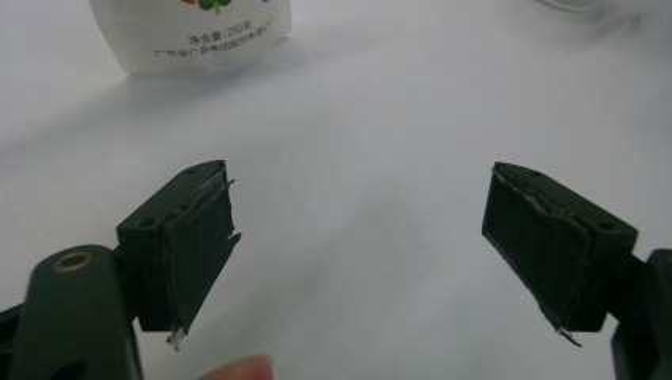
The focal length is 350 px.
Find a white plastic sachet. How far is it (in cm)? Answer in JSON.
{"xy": [167, 35], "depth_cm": 17.9}
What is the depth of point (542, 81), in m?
0.24
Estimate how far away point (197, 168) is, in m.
0.10
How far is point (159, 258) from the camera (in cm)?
6.9
